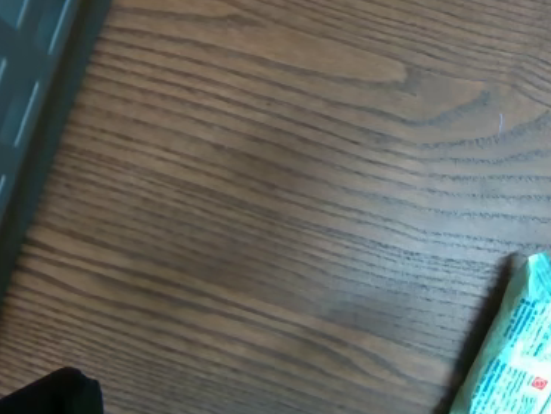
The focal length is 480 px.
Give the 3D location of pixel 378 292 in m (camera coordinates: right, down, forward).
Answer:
(0.046, 0.038, 0.209)

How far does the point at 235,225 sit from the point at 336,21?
105 millimetres

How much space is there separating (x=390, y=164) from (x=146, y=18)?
0.133 metres

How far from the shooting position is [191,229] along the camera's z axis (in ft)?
0.727

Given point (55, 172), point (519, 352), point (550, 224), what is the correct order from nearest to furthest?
point (519, 352)
point (550, 224)
point (55, 172)

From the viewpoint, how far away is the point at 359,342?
207mm

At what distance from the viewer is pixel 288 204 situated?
218 millimetres

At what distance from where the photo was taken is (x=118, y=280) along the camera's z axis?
223mm

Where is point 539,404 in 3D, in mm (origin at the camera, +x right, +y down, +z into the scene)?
(103, 77, 174)

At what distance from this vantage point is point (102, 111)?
23.2 cm

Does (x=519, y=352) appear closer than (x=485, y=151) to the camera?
Yes

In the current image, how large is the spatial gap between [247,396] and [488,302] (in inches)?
4.52

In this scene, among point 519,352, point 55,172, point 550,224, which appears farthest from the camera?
point 55,172

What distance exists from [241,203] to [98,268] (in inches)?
2.81

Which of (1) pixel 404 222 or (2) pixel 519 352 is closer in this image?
(2) pixel 519 352

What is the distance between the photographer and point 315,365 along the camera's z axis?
0.209 m

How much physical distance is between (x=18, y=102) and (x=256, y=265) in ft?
0.359

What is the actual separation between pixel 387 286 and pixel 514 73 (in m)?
0.114

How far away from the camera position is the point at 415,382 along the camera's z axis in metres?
0.203

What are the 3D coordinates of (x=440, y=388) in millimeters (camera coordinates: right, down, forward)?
(73, 80, 201)

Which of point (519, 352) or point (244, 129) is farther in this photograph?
point (244, 129)

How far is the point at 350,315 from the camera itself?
209 mm

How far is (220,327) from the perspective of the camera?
215mm
